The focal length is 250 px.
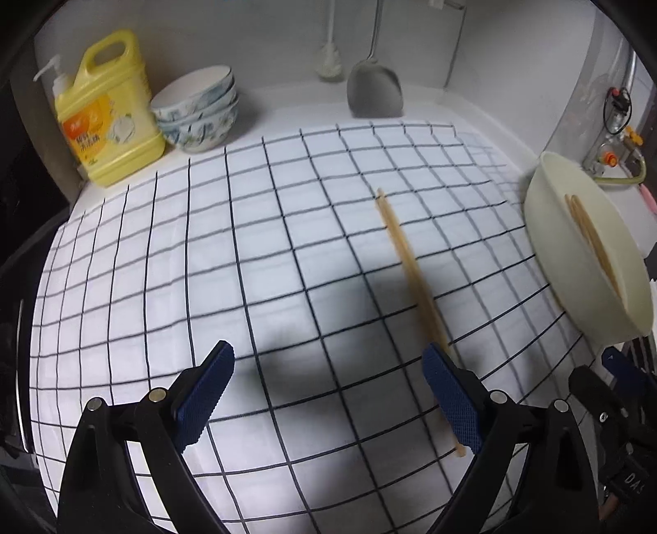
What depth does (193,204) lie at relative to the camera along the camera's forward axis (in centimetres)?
23.1

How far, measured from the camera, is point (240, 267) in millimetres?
197

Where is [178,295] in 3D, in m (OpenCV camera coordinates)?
(-0.124, 0.017, 0.181)

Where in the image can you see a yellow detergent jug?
(111, 111)

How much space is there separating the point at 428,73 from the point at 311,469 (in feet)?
2.038

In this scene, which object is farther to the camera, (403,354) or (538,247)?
(538,247)

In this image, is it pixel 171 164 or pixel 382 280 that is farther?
pixel 171 164

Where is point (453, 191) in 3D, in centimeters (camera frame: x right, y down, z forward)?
(14.7, -9.7, 25.8)

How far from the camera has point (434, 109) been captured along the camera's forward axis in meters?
0.399

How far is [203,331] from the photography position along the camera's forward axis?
6.61 inches

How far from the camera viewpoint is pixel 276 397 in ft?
0.491

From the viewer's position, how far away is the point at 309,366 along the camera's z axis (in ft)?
0.533

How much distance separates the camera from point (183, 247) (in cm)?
20.4

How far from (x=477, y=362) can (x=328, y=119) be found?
37.0cm

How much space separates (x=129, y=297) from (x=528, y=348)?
0.368 m

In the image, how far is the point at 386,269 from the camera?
203 mm

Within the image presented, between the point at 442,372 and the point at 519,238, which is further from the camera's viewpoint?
the point at 519,238

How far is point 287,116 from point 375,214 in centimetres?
24.4
